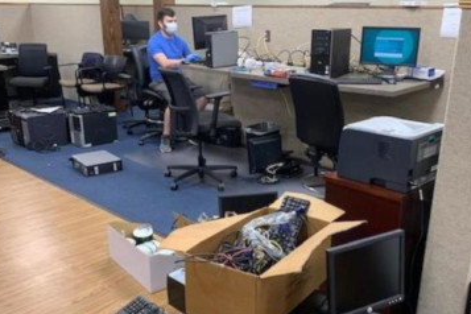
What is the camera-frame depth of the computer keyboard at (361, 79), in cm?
389.6
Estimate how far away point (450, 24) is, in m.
3.744
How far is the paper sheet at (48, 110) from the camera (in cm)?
539.1
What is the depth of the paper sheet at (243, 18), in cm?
512.9
